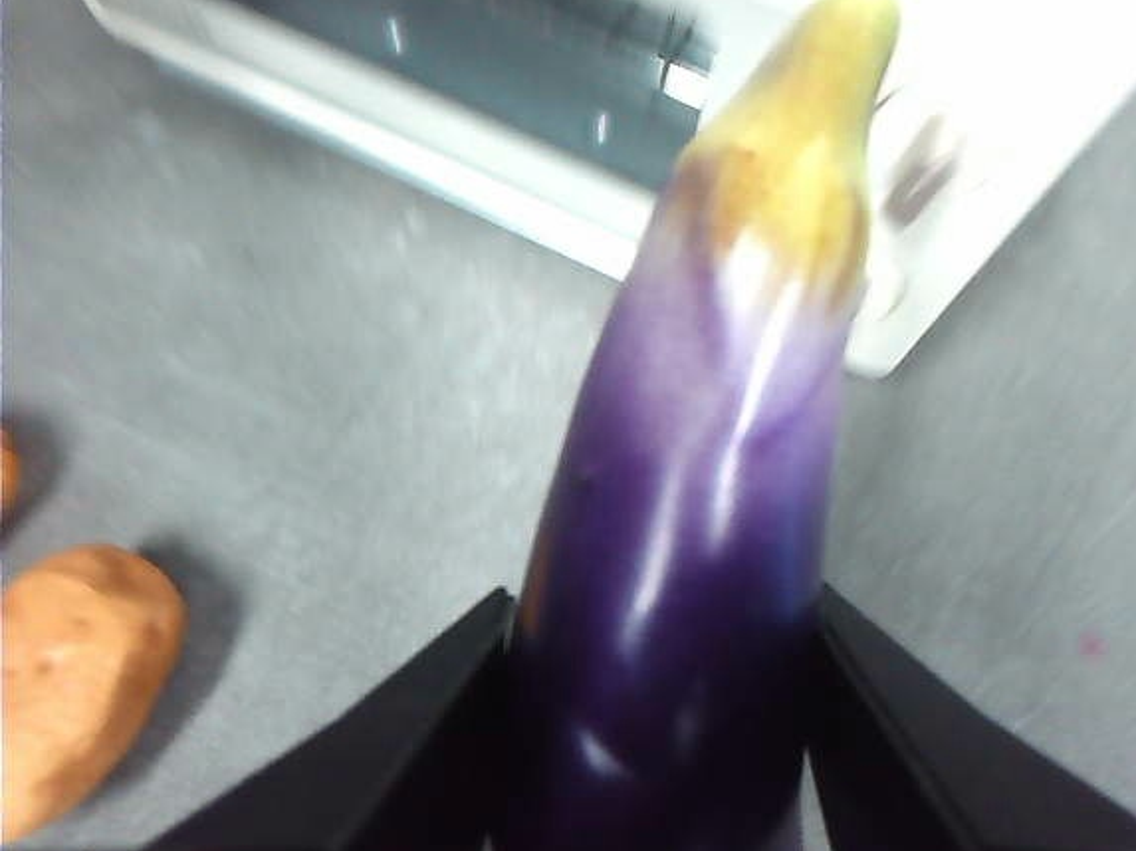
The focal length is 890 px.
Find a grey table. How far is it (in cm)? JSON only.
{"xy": [300, 322], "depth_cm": 36.3}
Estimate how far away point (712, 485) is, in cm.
8.7
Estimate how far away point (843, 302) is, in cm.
9.4
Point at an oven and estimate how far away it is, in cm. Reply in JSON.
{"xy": [992, 104], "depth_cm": 21.9}
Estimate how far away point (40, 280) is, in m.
0.358
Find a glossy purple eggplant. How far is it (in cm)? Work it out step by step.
Position in the image: (684, 522)
Edge pixels: (571, 417), (831, 453)
Apparent size = √((831 − 571)² + (453 − 417)²) = 262 px
Physical size ≈ 2.8 cm
Depth = focal length × physical size ÷ apparent size = 890 × 2.8 ÷ 262 = 9.5 cm
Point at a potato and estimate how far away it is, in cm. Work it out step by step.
Position in the image: (70, 679)
Edge pixels: (94, 544), (94, 792)
Apparent size = 792 − 544 = 248 px
Physical size ≈ 7.6 cm
Depth = focal length × physical size ÷ apparent size = 890 × 7.6 ÷ 248 = 27.3 cm
